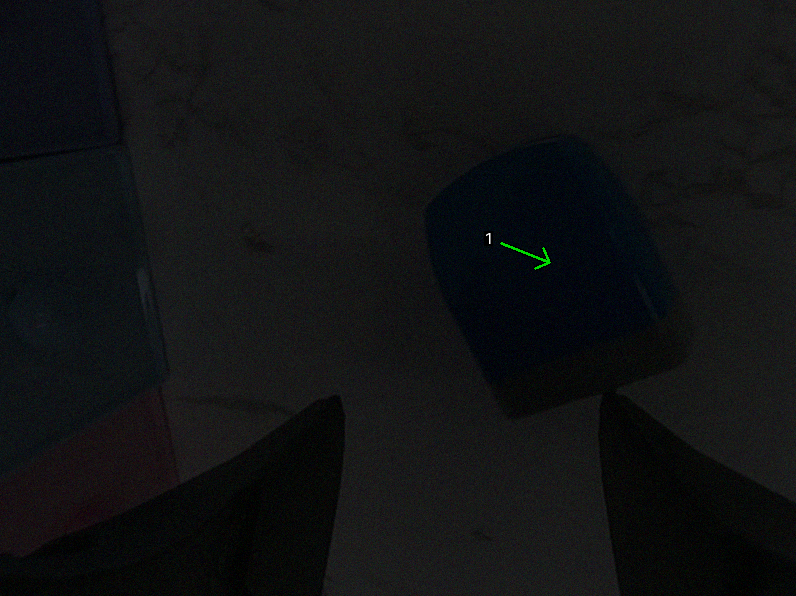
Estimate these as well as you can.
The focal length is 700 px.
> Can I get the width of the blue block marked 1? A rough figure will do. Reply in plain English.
In reality, the blue block marked 1 is 4 centimetres wide.
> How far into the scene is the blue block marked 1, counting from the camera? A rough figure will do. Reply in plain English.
The range from the camera to the blue block marked 1 is 14 centimetres.
